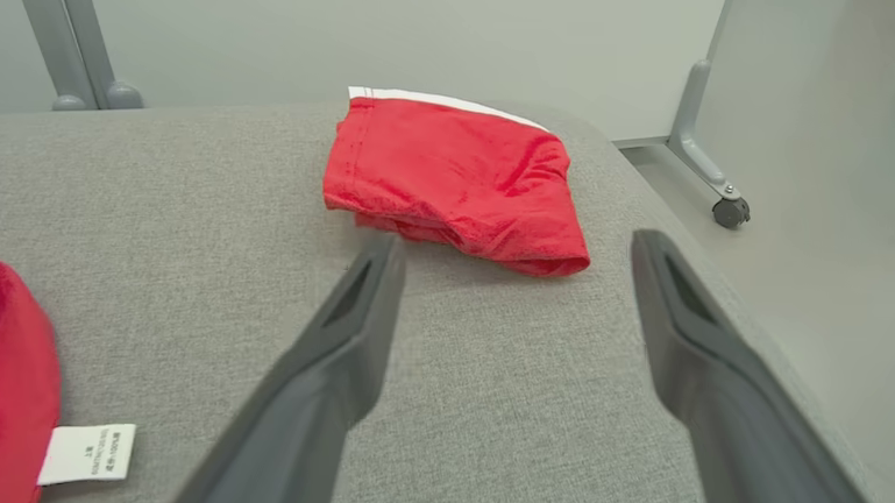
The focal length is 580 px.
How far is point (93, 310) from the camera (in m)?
0.282
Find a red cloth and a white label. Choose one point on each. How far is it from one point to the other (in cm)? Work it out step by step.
Red cloth: at (447, 171), depth ≈ 35.4 cm
White label: at (91, 447), depth ≈ 22.4 cm
Offset in the image plane ≈ 17.6 cm
Depth offset = 35.4 − 22.4 = 13.0 cm
Straight-line distance = √(offset in the image plane² + depth offset²) = √(17.6² + 13.0²) = 21.9 cm
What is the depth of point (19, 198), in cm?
34.3
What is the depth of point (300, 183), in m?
0.389
